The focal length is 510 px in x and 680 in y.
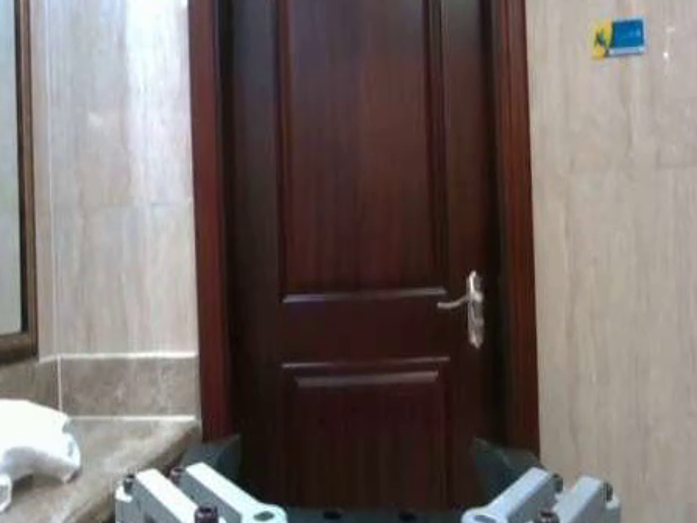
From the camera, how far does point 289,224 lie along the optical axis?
1.38 m

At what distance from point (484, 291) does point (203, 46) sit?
0.85 meters

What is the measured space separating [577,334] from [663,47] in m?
0.56

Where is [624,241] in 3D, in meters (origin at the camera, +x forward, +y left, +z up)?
(1.246, -0.662, 0.036)

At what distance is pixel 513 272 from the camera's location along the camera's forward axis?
4.069 ft

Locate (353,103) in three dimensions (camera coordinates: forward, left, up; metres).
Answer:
(1.375, -0.010, 0.315)

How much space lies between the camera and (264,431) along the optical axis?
1.36 m

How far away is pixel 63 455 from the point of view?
0.86m

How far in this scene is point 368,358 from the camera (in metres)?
1.36

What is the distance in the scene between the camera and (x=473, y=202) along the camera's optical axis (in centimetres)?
134.5

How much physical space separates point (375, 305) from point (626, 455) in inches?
26.42

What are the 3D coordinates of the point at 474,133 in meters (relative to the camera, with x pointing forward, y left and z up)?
(1.348, -0.327, 0.249)

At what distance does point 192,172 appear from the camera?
50.11 inches

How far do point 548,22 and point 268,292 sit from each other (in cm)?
86.5

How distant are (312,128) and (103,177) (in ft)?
1.82

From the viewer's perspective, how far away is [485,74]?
1.34 metres

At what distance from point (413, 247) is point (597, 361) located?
0.49 m

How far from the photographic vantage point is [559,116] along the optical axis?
4.101 feet
